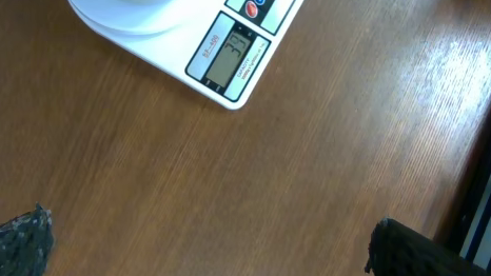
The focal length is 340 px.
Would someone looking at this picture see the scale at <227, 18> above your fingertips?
yes
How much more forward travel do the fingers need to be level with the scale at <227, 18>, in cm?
25.1 centimeters
